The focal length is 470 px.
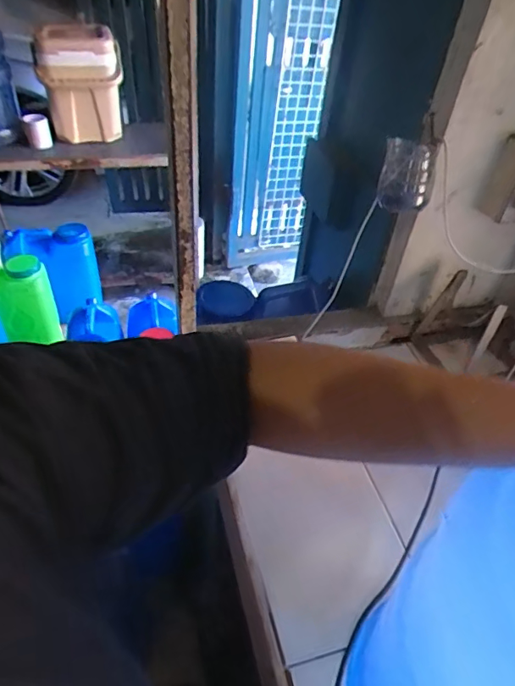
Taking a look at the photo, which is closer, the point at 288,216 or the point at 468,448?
the point at 468,448

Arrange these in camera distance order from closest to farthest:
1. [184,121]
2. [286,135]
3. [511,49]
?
1. [184,121]
2. [511,49]
3. [286,135]

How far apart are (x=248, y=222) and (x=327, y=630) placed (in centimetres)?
212.9

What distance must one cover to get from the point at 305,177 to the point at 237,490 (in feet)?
2.393

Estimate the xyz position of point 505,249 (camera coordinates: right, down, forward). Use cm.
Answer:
(43.7, -16.5, 83.6)

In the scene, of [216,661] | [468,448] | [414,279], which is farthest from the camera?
[216,661]

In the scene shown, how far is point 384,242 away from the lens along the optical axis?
82.7cm

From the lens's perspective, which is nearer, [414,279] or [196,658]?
[414,279]

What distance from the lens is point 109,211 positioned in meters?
2.688

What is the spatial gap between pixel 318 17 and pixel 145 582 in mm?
2041

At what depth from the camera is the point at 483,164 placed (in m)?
0.725

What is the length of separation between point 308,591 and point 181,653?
70.0 centimetres

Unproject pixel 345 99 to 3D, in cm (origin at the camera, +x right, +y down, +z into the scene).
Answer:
(18.0, -50.1, 97.6)

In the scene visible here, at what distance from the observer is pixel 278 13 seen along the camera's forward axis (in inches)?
80.21

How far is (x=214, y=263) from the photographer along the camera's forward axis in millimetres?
2539

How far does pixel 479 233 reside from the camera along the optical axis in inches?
31.21

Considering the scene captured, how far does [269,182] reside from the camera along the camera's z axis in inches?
89.96

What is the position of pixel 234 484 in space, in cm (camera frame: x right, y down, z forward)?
(-3.2, 19.5, 65.2)

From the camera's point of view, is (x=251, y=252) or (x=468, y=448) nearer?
(x=468, y=448)

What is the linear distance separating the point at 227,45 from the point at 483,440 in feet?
8.456

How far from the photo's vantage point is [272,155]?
2159 mm

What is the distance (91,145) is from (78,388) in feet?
6.013

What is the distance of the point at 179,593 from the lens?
1.136m
